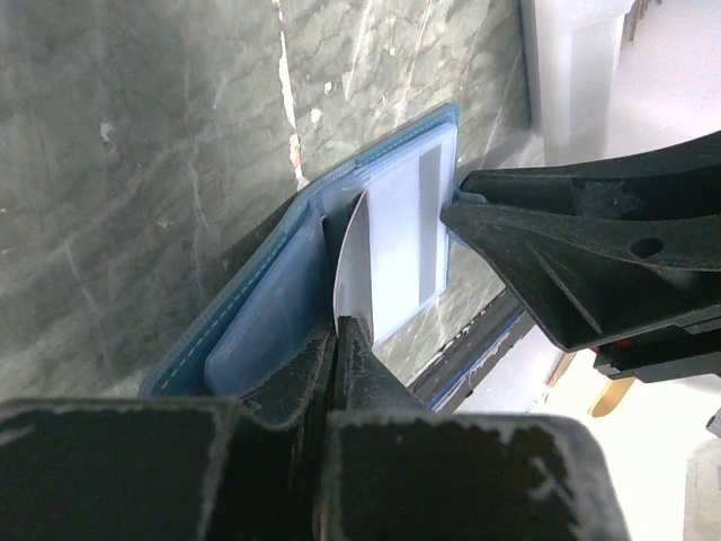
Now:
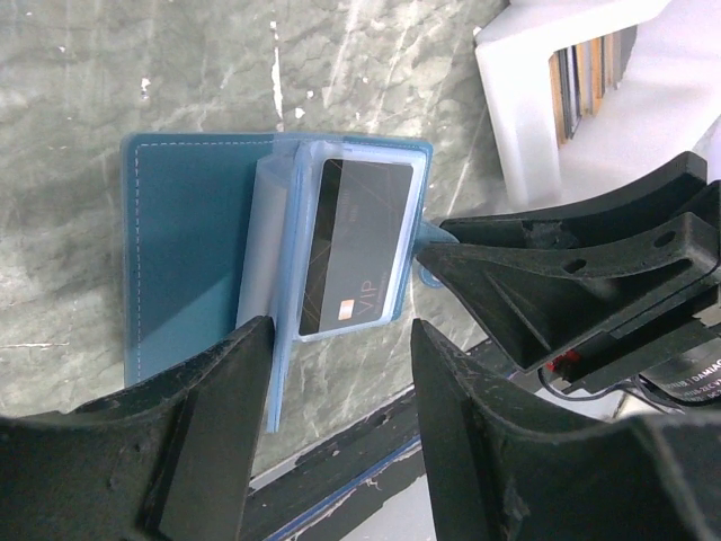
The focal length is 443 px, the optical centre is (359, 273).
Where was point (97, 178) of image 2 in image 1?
[64, 275]
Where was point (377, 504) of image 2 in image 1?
hidden
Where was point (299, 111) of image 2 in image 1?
[315, 112]
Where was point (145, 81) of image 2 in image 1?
[106, 127]
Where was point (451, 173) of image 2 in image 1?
[479, 139]
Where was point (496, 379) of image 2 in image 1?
on the gripper
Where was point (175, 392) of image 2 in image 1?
on the gripper
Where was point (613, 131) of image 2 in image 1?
[658, 63]
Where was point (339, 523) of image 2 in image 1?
hidden
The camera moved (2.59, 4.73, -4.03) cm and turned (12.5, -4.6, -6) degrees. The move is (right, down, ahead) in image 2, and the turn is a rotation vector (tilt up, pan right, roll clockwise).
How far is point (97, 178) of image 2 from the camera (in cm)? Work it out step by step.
In image 1: (64, 275)
Lens distortion: small
Without the rotation = (64, 275) rotated by (-12.5, 4.6, 6) degrees = (105, 342)
Parallax in y = 342 - 178 = 164 px
Pixels from centre = 342 - 273 = 69 px
Depth = (focal length × move down - pixels from centre × move ahead) / parallax = (443 × 4.73 - 69 × (-4.03)) / 164 = (2095.39 - (-278.07)) / 164 = 2373.46 / 164 = 14.5 cm
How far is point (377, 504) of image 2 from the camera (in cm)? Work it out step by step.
In image 1: hidden, so can't triangulate
Depth ≈ 35.0 cm
